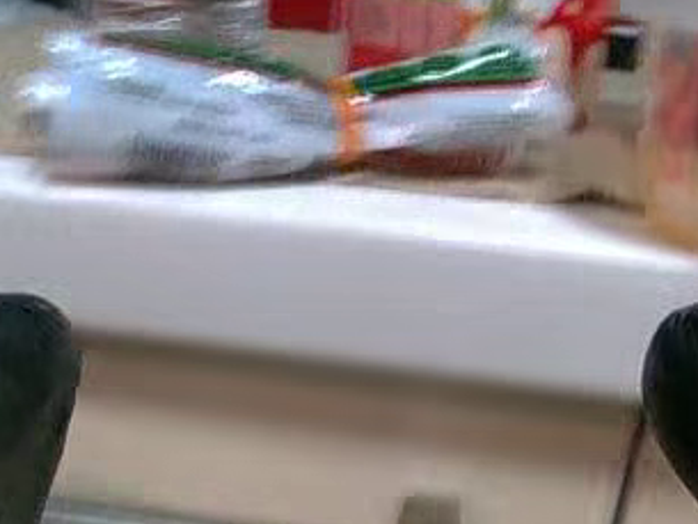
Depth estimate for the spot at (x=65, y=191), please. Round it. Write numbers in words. Twenty-four centimetres
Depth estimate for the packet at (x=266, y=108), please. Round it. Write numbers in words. Twenty-three centimetres
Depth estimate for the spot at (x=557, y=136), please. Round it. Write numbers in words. Twenty-six centimetres
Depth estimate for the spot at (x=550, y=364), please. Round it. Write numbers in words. Twenty-four centimetres
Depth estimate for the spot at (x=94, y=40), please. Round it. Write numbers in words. Twenty-three centimetres
